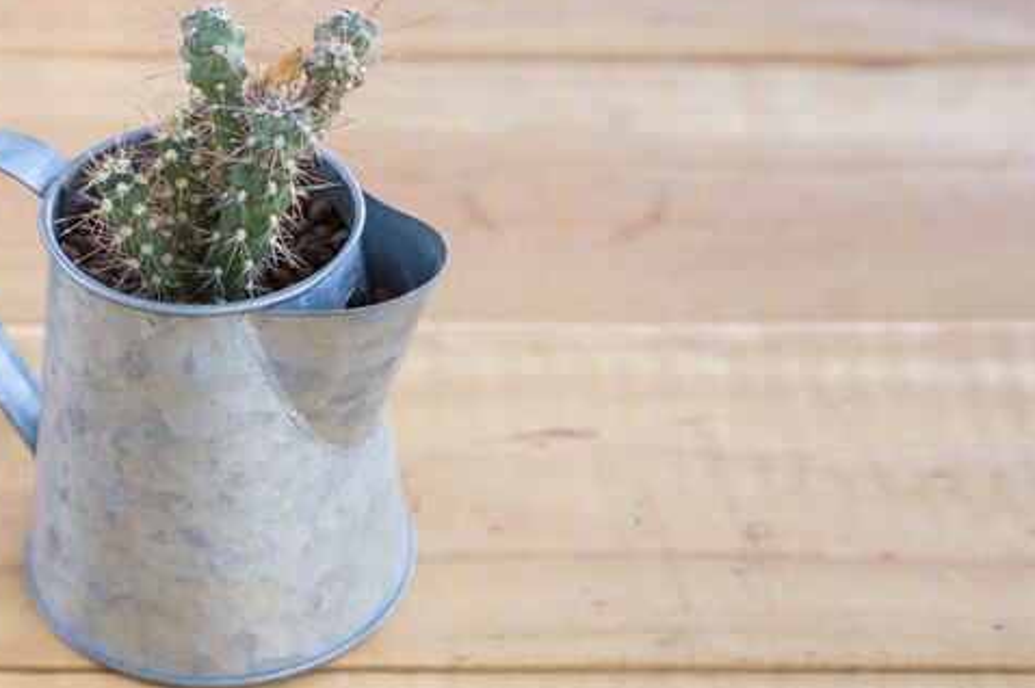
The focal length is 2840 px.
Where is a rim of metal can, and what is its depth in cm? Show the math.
Location: (191, 308)
Opposite edges: (44, 230), (360, 247)
Size in pixels = √((360 − 44)² + (247 − 230)²) = 316 px
Real size ≈ 6.6 cm
Depth = focal length × real size ÷ size in pixels = 2840 × 6.6 ÷ 316 = 59.3 cm
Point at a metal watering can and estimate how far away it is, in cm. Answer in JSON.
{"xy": [200, 442], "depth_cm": 58.5}
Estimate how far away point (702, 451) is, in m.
0.68
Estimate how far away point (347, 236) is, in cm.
59.3
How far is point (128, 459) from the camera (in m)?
0.59
